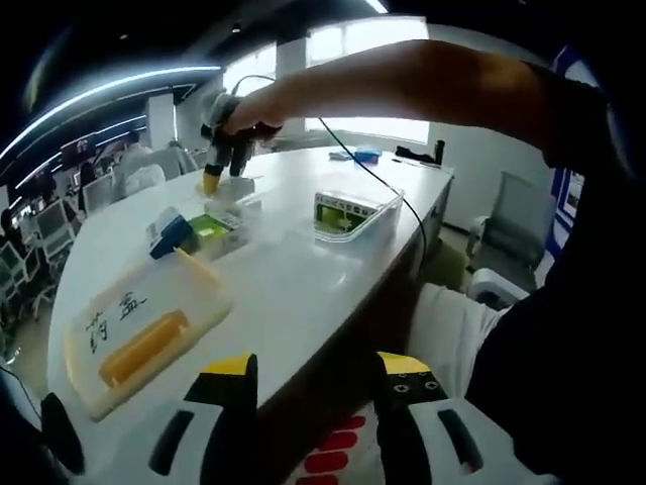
Query: how far away is the spot at pixel (393,403) from the camera in this shot
Result: Depth: 62 mm.
Query: Tell me the distance from the viewpoint to the spot at pixel (178,127).
Result: Around 3711 mm.
Query: Is the spot at pixel (253,326) more remote from the camera than the spot at pixel (337,160)? (yes/no)
Result: No.
Query: Is the spot at pixel (271,336) more distant from the camera than 93 mm? (yes/no)
Result: Yes.
Query: the spot at pixel (154,350) further from lens than the spot at pixel (188,248)
(yes/no)
Result: No.
Query: Taking depth into account, what's the distance between the spot at pixel (271,336) and the spot at pixel (178,127)?
Result: I'd say 5976 mm.
